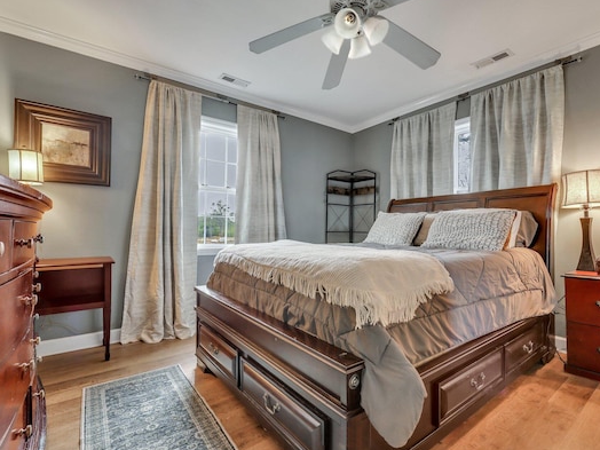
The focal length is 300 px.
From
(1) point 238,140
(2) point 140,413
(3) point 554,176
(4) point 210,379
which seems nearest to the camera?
(2) point 140,413

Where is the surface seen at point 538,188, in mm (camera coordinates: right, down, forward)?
(2116, -323, 2555)

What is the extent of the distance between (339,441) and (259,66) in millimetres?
3132

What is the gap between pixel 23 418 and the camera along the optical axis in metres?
1.13

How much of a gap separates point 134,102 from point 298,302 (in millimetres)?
2783

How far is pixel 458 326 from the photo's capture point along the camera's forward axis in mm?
1442

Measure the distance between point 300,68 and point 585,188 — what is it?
267 centimetres

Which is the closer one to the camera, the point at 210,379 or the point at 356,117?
the point at 210,379

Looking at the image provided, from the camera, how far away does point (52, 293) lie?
8.30 ft

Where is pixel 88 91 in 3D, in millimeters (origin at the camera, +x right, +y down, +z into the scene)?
(-1897, -1209, 2930)

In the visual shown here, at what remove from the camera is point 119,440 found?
1566mm

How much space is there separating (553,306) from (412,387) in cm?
196

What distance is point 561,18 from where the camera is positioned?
2.19 metres

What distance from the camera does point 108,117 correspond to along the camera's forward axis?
2.99 metres

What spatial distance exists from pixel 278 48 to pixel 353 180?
7.64 ft

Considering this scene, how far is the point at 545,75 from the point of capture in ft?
8.67

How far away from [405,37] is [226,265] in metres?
1.93

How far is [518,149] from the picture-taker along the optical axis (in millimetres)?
2806

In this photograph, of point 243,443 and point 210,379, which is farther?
point 210,379

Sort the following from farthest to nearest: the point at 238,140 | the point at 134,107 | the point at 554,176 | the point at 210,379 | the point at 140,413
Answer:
the point at 238,140 → the point at 134,107 → the point at 554,176 → the point at 210,379 → the point at 140,413

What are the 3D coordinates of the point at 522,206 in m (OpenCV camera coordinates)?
(2.02, -0.17, 2.62)

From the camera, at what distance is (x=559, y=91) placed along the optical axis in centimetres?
255

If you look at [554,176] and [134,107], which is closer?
[554,176]
